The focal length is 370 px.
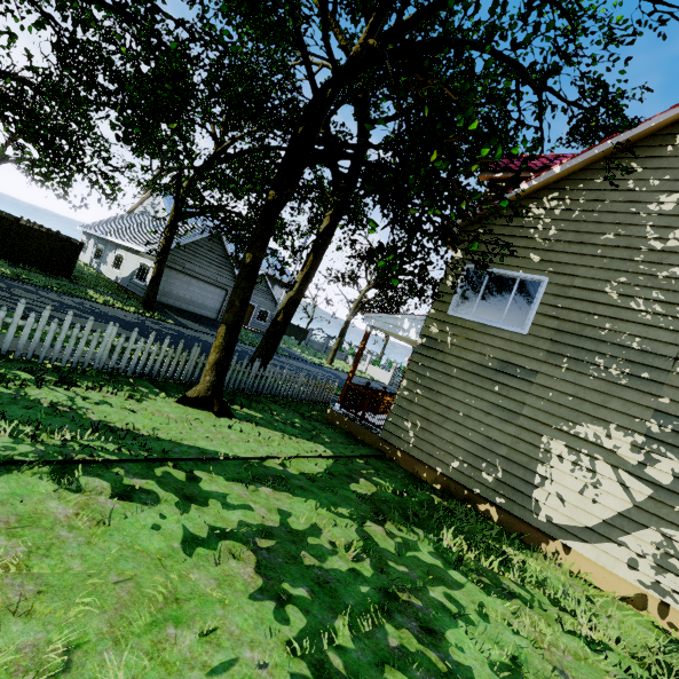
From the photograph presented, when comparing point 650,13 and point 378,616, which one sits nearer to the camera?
point 378,616

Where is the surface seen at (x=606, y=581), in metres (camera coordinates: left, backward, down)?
(-4.79, -6.62, 4.34)

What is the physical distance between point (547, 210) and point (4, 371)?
11.3 metres

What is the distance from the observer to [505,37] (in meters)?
9.50

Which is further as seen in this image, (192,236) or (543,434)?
(192,236)

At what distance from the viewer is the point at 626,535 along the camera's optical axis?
21.6 feet

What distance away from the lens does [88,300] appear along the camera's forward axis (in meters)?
17.2

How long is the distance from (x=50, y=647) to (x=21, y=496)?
168cm

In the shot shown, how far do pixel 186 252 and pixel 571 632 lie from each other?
25.5 meters

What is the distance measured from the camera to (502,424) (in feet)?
27.0

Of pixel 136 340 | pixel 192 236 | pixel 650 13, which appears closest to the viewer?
pixel 650 13

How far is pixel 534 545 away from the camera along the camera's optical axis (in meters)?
7.38

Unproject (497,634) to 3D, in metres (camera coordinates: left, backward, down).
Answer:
(-1.74, -4.05, 3.25)

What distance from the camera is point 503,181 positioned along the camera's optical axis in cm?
1004

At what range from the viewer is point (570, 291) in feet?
26.3

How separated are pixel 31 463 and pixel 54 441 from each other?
1.74 ft

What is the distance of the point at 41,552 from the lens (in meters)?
2.91

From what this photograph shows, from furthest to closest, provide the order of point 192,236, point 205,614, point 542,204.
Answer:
point 192,236 → point 542,204 → point 205,614

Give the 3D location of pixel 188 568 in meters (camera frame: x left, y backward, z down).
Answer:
(1.39, -3.35, 2.10)

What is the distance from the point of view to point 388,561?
478cm

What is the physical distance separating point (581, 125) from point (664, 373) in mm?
5418

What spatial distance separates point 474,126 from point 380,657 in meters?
4.83

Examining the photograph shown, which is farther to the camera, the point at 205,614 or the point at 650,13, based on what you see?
the point at 650,13
